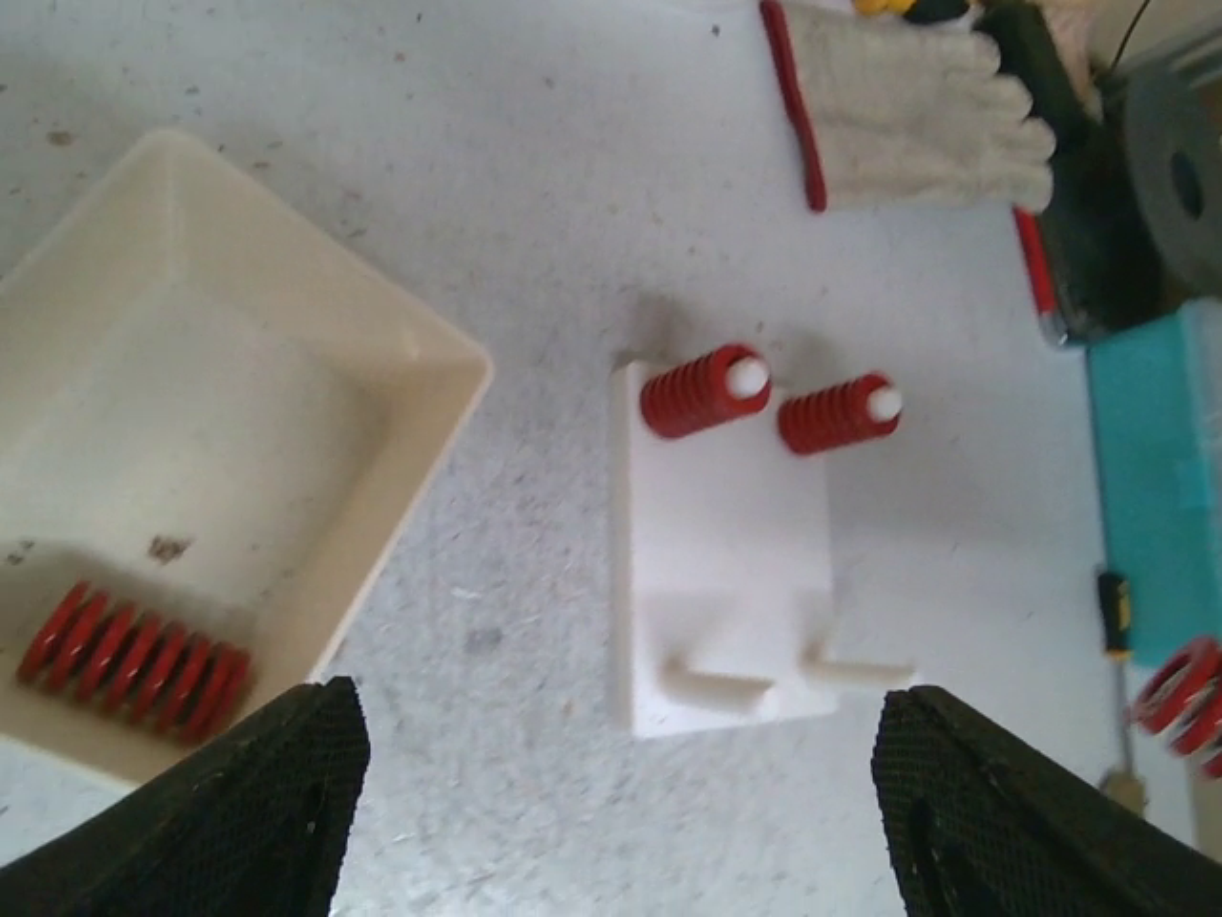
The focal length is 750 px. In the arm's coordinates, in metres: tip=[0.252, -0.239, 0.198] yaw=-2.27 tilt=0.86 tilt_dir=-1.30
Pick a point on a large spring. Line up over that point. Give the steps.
Large spring: at (180, 682)
Where the gripper would land: (325, 676)
Gap right in the picture ≈ -0.046 m
Gap up in the picture ≈ 0.000 m
Picture right, in the arm's axes = (cos(yaw), sin(yaw)) = (cos(-2.27), sin(-2.27)) = (-0.644, -0.765)
Picture up, in the arm's axes = (-sin(yaw), cos(yaw)) = (0.765, -0.644)
Move = gap right · picture right + gap up · picture up = -0.046 · (-0.644, -0.765) + 0.000 · (0.765, -0.644) = (0.030, 0.035) m
Target = tip + move = (0.252, -0.239) + (0.030, 0.035) = (0.282, -0.204) m
Length of the move = √(0.030² + 0.035²) = 0.046 m
Lined up before moving (within 0.02 m)? 0.046 ≥ 0.02, so no
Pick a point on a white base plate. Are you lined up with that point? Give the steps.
White base plate: at (722, 549)
Where the gripper would land: (325, 676)
Gap right in the picture ≈ 0.163 m
Gap up in the picture ≈ 0.052 m
Picture right, in the arm's axes = (cos(yaw), sin(yaw)) = (cos(-2.27), sin(-2.27)) = (-0.644, -0.765)
Picture up, in the arm's axes = (-sin(yaw), cos(yaw)) = (0.765, -0.644)
Move = gap right · picture right + gap up · picture up = 0.163 · (-0.644, -0.765) + 0.052 · (0.765, -0.644) = (-0.065, -0.158) m
Target = tip + move = (0.252, -0.239) + (-0.065, -0.158) = (0.187, -0.397) m
Length of the move = √((-0.065)² + (-0.158)²) = 0.171 m
Lined up (within 0.02 m)? 0.171 ≥ 0.02, so no
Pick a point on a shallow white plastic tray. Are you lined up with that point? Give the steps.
Shallow white plastic tray: at (222, 390)
Where the gripper would land: (325, 676)
Gap right in the picture ≈ -0.043 m
Gap up in the picture ≈ 0.095 m
Picture right, in the arm's axes = (cos(yaw), sin(yaw)) = (cos(-2.27), sin(-2.27)) = (-0.644, -0.765)
Picture up, in the arm's axes = (-sin(yaw), cos(yaw)) = (0.765, -0.644)
Move = gap right · picture right + gap up · picture up = -0.043 · (-0.644, -0.765) + 0.095 · (0.765, -0.644) = (0.100, -0.028) m
Target = tip + move = (0.252, -0.239) + (0.100, -0.028) = (0.352, -0.267) m
Length of the move = √(0.100² + (-0.028)²) = 0.104 m
Lined up (within 0.02 m)? 0.104 ≥ 0.02, so no
